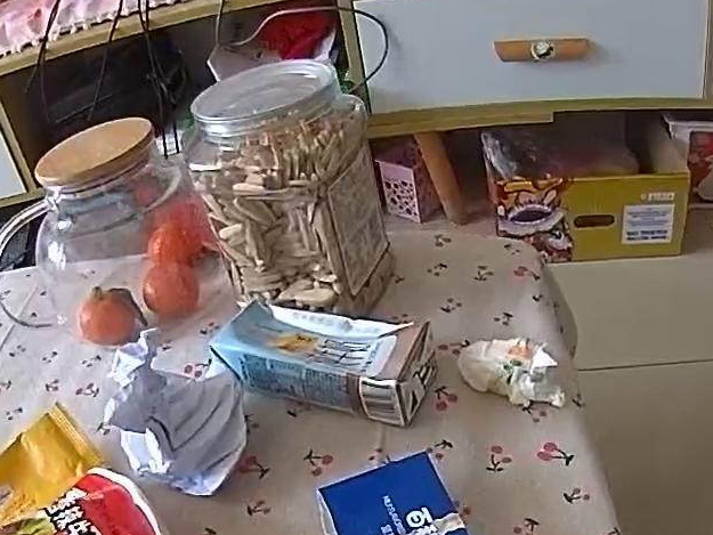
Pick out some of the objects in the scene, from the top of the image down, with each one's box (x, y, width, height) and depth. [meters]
clear jar: [186, 62, 205, 253], 0.367 m
crumpled white tissue: [103, 331, 143, 165], 0.339 m
crumpled white tissue: [457, 339, 111, 69], 0.367 m

